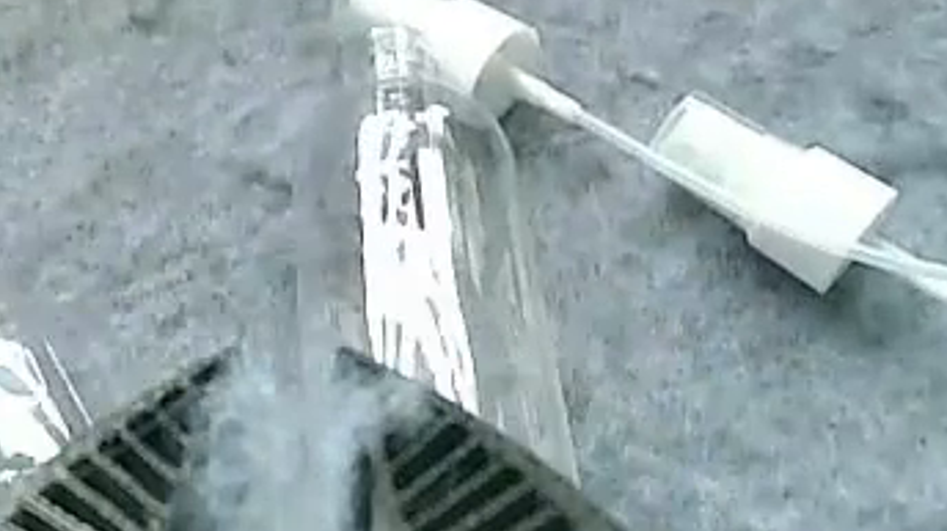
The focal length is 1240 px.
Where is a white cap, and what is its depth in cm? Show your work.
Location: (805, 193)
Edge pixels: (668, 115), (858, 242)
Span in pixels = √((858 − 668)² + (242 − 115)²) = 229 px
True span ≈ 4.1 cm
Distance = focal length × true span ÷ span in pixels = 1240 × 4.1 ÷ 229 = 22.2 cm
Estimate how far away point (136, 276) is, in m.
0.249
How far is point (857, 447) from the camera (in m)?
0.215
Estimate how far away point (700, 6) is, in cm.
27.6
